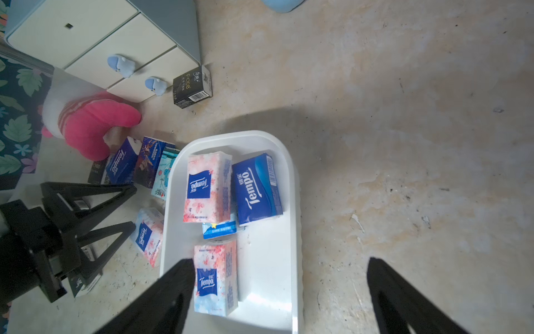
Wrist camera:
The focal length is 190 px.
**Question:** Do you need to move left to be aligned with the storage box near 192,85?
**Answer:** Yes.

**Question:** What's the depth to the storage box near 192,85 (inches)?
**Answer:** 11.9

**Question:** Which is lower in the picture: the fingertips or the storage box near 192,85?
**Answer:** The fingertips.

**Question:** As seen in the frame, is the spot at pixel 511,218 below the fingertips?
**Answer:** No.

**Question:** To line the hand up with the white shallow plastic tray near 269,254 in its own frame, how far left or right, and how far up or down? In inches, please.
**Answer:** 0.2 to the left, then 4.5 down

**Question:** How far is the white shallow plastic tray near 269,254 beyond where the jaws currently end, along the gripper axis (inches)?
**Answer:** 4.0

